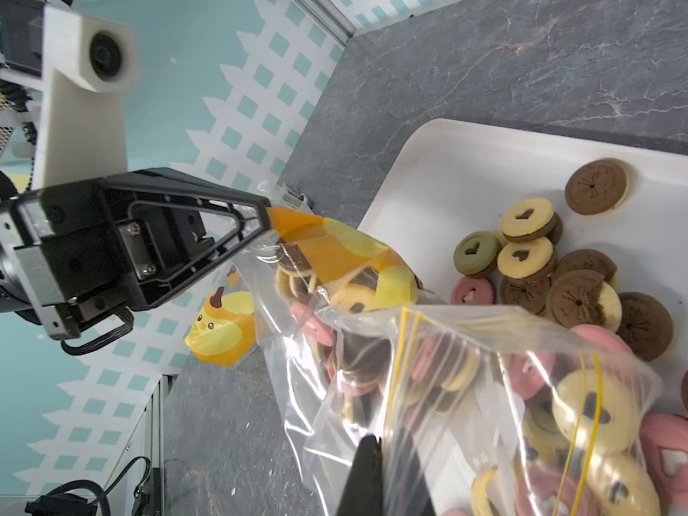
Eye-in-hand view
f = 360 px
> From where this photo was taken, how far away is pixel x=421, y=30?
44.3 cm.
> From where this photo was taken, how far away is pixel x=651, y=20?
20.7 cm.
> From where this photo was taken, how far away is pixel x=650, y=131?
18.6 cm.
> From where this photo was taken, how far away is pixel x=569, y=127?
22.9 cm.
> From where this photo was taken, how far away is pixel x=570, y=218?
20.3 cm.
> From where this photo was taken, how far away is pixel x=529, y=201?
21.3 cm.
